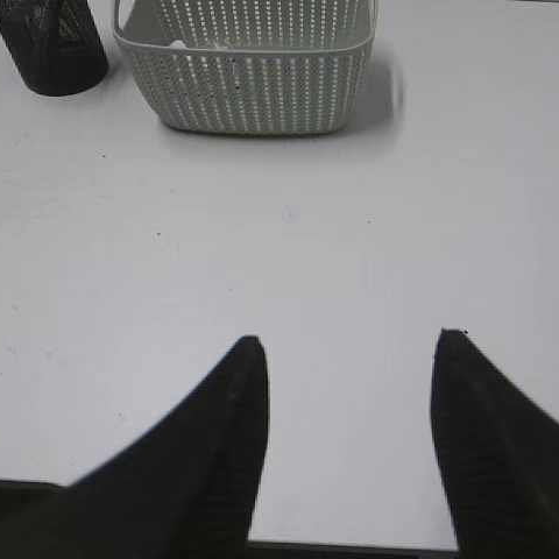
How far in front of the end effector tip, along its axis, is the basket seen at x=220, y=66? about 35.5 cm
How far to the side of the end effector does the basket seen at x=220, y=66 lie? 9.3 cm left
